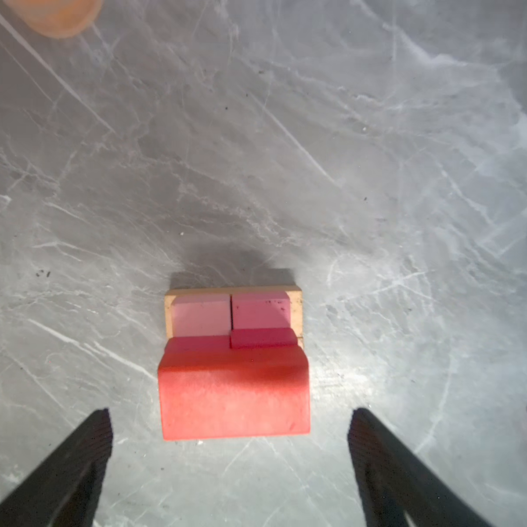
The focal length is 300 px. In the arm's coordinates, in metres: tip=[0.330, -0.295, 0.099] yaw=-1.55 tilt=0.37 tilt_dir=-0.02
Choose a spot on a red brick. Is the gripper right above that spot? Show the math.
Red brick: at (232, 398)
Going straight down, the gripper lands at: (227, 391)
Gap right in the image ≈ 0.003 m
Gap up in the image ≈ -0.002 m
Image right, in the arm's axes = (cos(yaw), sin(yaw)) = (cos(-1.55), sin(-1.55)) = (0.021, -1.000)
Image up, in the arm's axes = (-sin(yaw), cos(yaw)) = (1.000, 0.021)
Move = gap right × image right + gap up × image up = 0.003 × (0.021, -1.000) + (-0.002) × (1.000, 0.021) = (-0.002, -0.003) m
Goal = tip + move = (0.330, -0.295) + (-0.002, -0.003) = (0.328, -0.298) m
Length of the move = √((-0.002)² + (-0.003)²) = 0.004 m
Lined up (within 0.02 m)? 0.004 < 0.02, so yes
